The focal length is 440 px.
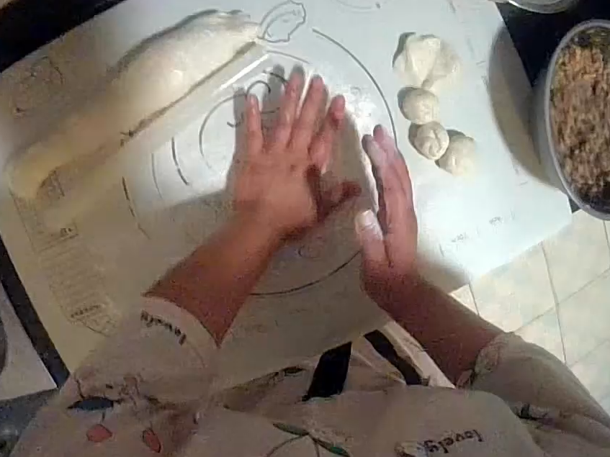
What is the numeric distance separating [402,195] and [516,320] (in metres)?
1.276

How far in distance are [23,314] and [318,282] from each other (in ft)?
1.178

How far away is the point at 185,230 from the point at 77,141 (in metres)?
0.152

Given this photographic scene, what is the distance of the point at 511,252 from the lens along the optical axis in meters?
0.494

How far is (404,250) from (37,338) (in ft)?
1.420

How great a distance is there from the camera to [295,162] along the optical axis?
0.417m

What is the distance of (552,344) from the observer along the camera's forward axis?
1401mm

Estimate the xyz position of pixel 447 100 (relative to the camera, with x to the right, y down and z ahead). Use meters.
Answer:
(0.158, -0.136, 0.453)

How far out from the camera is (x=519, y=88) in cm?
45.7

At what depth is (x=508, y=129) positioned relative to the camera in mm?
468

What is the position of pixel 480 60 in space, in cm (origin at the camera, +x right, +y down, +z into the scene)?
(20.3, -18.6, 45.0)

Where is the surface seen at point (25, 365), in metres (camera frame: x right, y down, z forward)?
(-0.347, 0.184, 0.459)

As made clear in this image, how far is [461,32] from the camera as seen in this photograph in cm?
44.5

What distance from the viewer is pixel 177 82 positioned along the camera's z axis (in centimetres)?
40.0

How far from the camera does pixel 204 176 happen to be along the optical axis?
44.6cm

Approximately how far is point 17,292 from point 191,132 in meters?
0.293

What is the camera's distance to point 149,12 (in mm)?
410

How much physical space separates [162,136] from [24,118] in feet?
0.551
